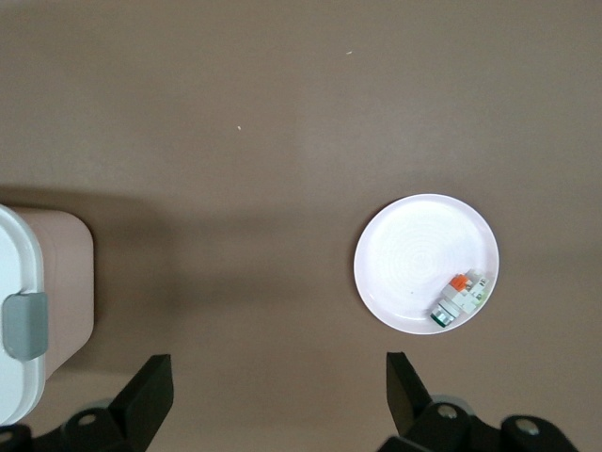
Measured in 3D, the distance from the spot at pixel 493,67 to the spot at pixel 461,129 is 84 millimetres.
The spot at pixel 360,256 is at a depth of 477 millimetres.
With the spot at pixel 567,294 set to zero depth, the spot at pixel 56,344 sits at -75 millimetres.
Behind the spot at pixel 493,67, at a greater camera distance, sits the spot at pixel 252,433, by 73 millimetres.
